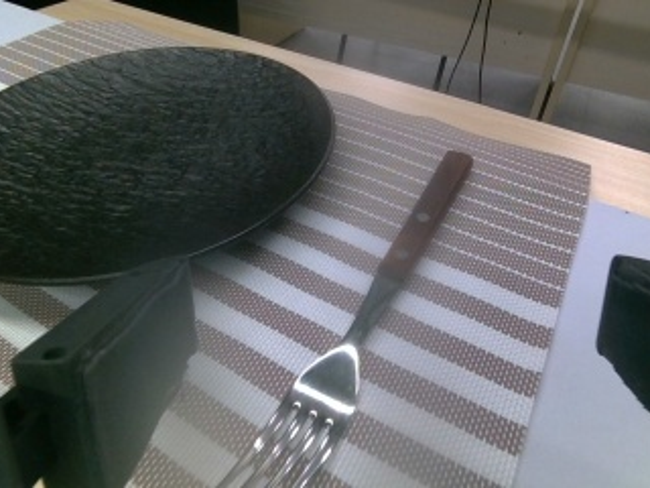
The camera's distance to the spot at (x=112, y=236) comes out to 20 cm.
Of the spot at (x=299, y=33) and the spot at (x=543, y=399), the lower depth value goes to the spot at (x=543, y=399).
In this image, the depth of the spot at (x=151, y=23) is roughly 42 cm.
